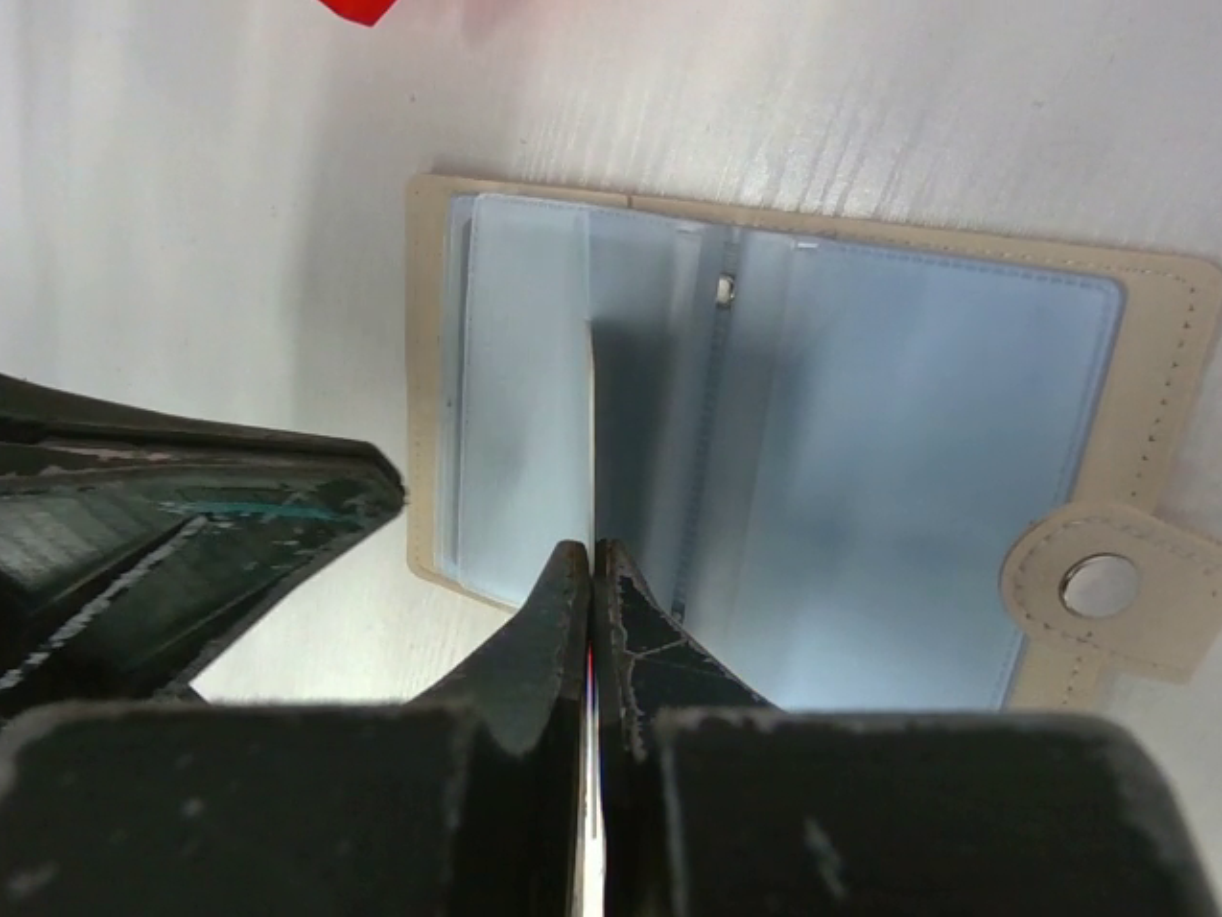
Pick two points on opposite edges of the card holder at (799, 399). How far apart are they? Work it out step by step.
True size: about 16.0 cm
Edges: (410, 418), (1155, 500)
Size in pixels = sqrt((1155 - 410)^2 + (500 - 418)^2) = 749 px
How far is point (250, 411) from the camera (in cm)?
25.7
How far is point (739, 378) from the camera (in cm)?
15.9
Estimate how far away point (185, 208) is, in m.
0.254
